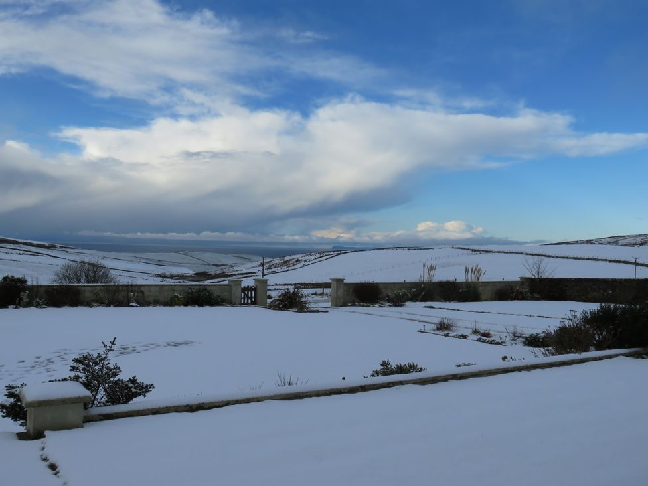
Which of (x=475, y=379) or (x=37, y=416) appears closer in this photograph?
(x=37, y=416)

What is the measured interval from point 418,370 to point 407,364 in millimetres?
1058

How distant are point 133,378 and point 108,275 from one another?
23663 mm

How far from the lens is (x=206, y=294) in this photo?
67.0 ft

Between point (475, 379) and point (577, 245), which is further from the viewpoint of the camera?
point (577, 245)

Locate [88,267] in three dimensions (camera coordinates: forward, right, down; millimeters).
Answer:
(27859, -13178, 1357)

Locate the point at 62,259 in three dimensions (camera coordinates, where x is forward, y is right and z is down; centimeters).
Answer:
(6506, -3425, 221)

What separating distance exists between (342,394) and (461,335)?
7.88m

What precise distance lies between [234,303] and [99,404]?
15811mm

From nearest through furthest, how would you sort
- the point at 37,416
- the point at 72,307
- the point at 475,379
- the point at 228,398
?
the point at 37,416
the point at 228,398
the point at 475,379
the point at 72,307

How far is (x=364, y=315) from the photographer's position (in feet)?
59.1

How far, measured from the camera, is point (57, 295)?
1839 cm

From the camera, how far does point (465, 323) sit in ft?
51.8

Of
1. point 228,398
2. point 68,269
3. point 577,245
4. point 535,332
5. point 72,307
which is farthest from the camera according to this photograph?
point 577,245

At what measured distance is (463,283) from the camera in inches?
968

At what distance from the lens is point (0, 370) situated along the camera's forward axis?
28.5 ft

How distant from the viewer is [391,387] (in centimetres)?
641

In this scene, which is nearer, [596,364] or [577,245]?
[596,364]

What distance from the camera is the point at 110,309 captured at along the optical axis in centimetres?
1802

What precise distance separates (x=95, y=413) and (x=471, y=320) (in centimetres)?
1360

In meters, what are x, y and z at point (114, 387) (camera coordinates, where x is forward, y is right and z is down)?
(5.75, -2.42, 1.67)

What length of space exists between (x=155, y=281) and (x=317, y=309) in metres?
30.3

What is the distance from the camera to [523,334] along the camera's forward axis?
501 inches
